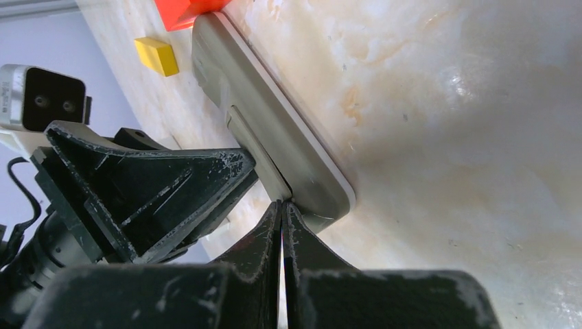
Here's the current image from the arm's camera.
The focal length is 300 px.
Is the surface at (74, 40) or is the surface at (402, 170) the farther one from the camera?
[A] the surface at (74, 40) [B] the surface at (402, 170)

[A]

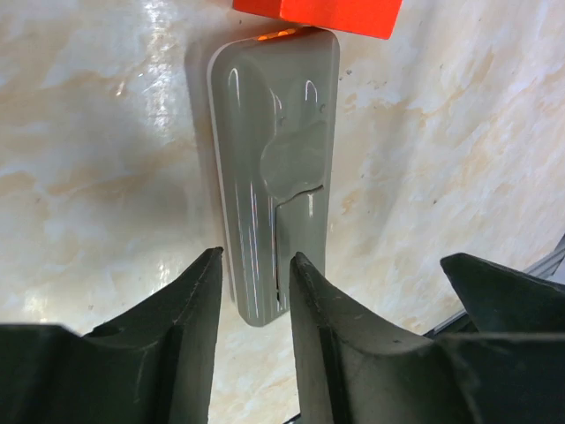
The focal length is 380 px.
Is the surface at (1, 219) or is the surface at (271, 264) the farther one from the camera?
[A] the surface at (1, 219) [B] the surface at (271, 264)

[B]

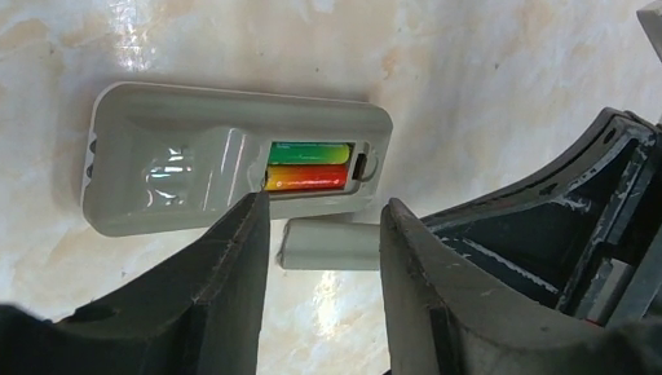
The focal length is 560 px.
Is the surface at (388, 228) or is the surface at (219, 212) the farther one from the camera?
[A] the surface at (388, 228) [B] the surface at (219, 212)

[B]

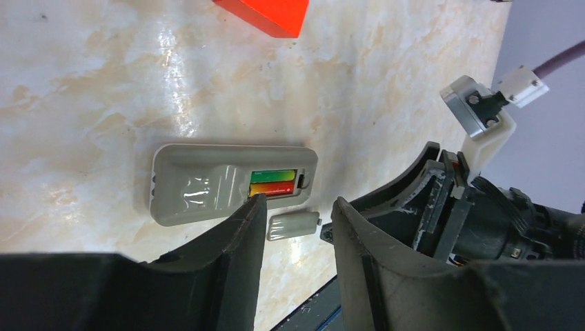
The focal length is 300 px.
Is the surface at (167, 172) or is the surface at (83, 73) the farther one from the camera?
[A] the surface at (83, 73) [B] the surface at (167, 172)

[B]

